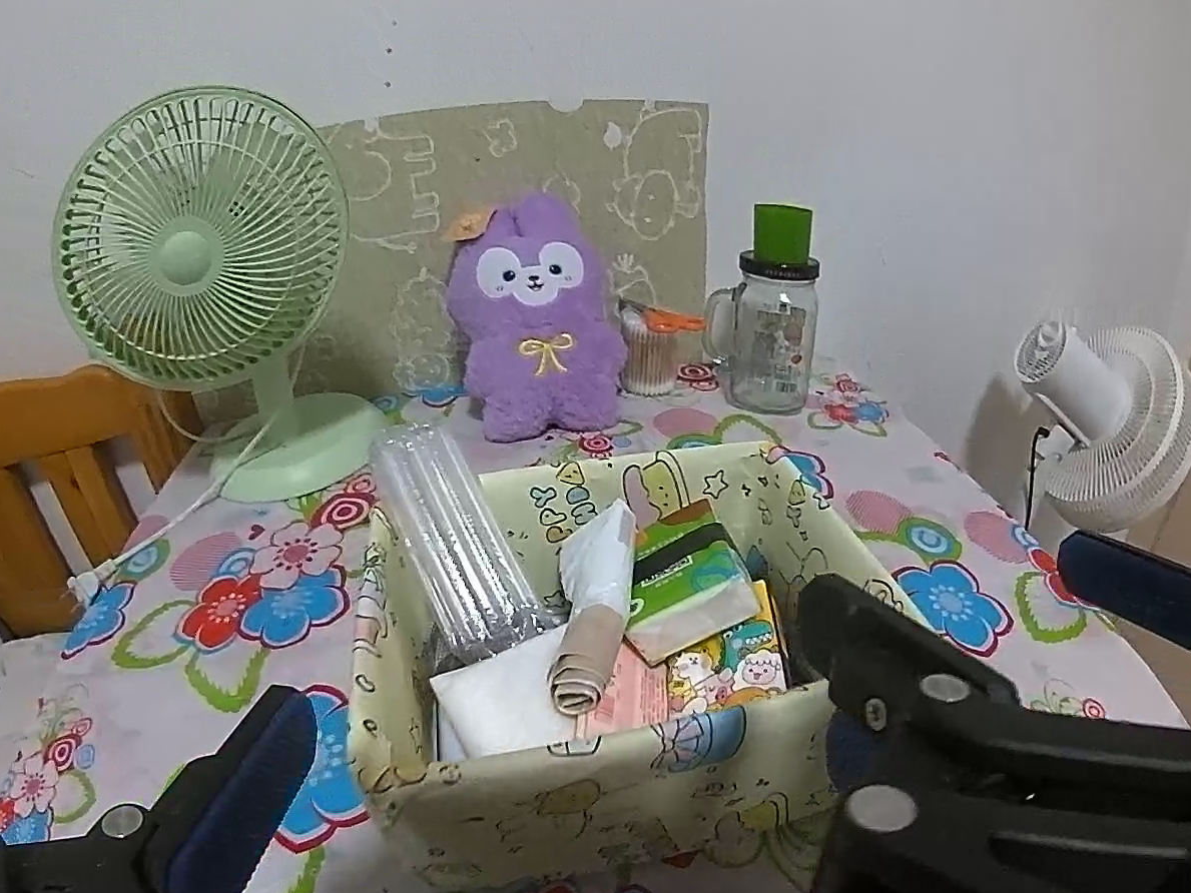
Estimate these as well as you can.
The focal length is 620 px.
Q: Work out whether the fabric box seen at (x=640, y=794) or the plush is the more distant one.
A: The plush.
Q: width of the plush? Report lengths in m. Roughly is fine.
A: Roughly 0.13 m.
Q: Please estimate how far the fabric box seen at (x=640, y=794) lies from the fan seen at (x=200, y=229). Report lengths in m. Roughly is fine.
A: Roughly 0.38 m.
